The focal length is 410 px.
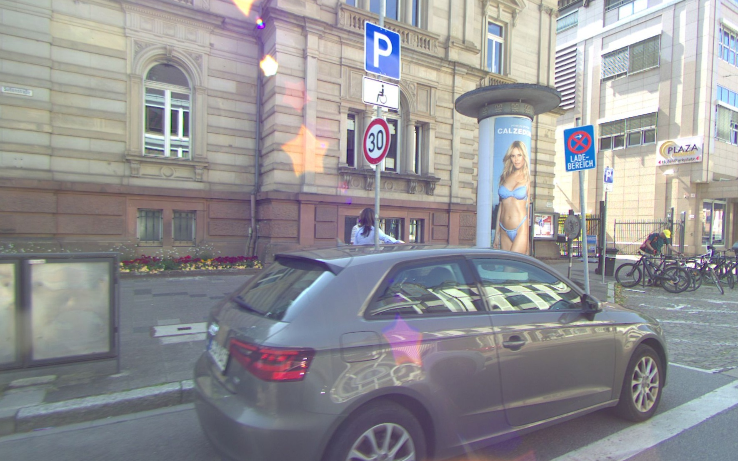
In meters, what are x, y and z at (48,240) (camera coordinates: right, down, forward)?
(-7.39, 0.22, 9.49)

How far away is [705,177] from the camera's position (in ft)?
75.9

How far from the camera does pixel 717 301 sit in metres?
9.41

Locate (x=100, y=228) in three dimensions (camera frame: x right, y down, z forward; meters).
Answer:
(-6.63, -0.04, 10.15)

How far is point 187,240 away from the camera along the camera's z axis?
11428 millimetres

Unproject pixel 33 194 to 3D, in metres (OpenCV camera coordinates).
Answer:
(-7.67, -0.79, 9.42)

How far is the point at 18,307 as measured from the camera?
3498mm

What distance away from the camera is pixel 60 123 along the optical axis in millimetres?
9822

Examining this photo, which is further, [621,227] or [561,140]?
[621,227]

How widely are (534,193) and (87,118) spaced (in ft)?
54.2

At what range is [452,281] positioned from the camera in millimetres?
2750

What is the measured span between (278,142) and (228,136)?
176 cm

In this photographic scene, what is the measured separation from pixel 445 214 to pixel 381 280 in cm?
1199

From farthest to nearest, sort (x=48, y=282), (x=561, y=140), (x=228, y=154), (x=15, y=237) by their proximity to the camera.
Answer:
(x=228, y=154) > (x=15, y=237) > (x=561, y=140) > (x=48, y=282)

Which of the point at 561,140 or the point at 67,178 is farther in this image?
the point at 67,178

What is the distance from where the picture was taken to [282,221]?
36.6 ft

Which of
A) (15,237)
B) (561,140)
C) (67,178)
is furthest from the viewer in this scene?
(67,178)

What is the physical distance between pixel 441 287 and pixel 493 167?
713cm

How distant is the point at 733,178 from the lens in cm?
2208

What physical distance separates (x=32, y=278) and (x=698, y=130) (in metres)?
29.2

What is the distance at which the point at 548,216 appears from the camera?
724 inches

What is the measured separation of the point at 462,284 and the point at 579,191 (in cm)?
2995

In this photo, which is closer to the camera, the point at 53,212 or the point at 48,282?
the point at 48,282
